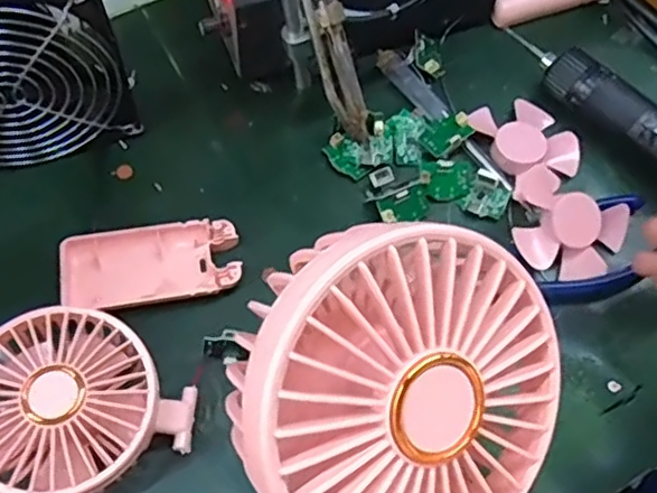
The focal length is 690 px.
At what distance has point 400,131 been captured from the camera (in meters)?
0.43

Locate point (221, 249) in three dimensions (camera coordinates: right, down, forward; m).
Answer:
(-0.061, 0.002, 0.389)

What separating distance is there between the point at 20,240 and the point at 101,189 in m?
0.05

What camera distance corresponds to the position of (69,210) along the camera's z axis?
408mm

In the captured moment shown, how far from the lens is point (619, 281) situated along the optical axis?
383mm

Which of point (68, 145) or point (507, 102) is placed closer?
point (68, 145)

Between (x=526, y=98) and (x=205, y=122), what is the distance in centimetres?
20.6

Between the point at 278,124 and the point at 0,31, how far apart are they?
0.16 meters

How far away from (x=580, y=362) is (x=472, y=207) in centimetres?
10.6

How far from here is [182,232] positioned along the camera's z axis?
0.39 m

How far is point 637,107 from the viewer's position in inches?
16.35

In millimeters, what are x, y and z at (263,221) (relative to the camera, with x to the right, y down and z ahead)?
(-38, -15, 406)

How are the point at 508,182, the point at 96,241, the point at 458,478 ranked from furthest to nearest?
the point at 508,182 → the point at 96,241 → the point at 458,478

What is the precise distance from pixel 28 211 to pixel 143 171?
0.07 m

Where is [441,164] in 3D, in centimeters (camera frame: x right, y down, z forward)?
(6.7, -4.9, 40.9)

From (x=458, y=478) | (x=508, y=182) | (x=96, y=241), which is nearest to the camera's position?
(x=458, y=478)

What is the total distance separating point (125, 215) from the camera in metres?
0.41

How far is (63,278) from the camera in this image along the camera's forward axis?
374mm

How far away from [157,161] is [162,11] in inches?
4.65

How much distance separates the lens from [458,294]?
174mm

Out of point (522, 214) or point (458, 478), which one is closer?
point (458, 478)

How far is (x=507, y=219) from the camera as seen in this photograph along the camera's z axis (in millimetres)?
408

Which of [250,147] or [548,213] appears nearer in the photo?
[548,213]
